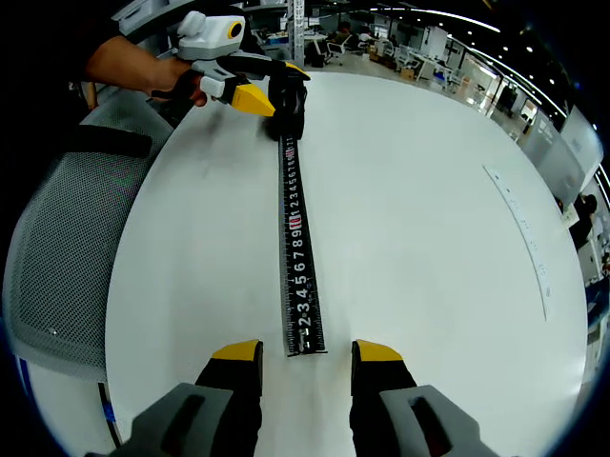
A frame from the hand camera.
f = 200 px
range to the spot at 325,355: 12.8 centimeters
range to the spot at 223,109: 29.8 centimeters
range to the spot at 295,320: 12.8 centimeters
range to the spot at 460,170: 22.4 centimeters
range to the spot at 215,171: 21.2 centimeters
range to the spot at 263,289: 15.1 centimeters
